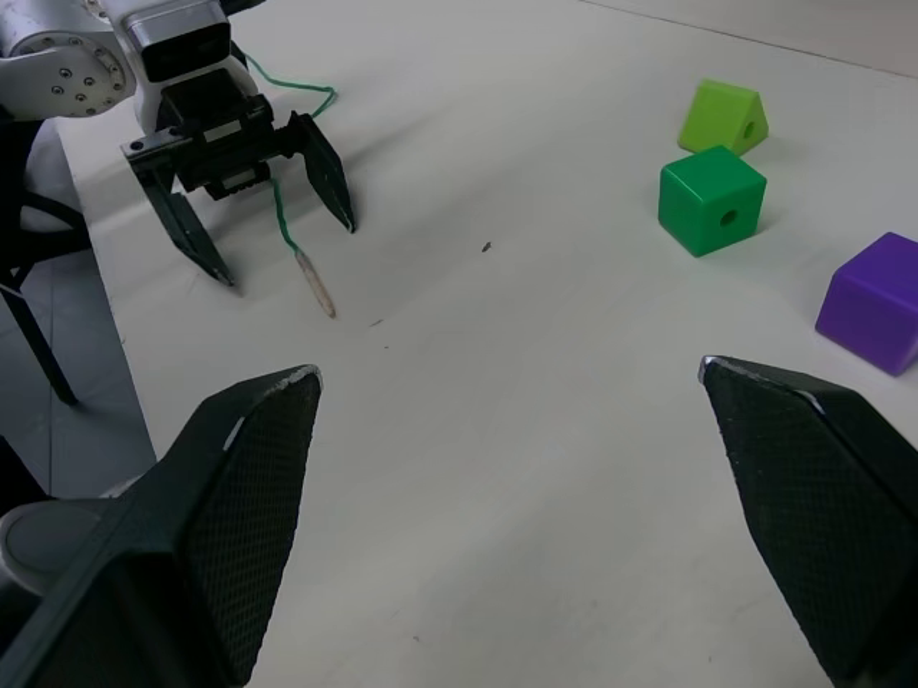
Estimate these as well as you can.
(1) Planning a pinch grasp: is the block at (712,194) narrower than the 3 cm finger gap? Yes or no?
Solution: no
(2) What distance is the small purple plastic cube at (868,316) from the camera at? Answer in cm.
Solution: about 17.2 cm
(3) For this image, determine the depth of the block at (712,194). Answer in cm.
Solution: about 21.0 cm
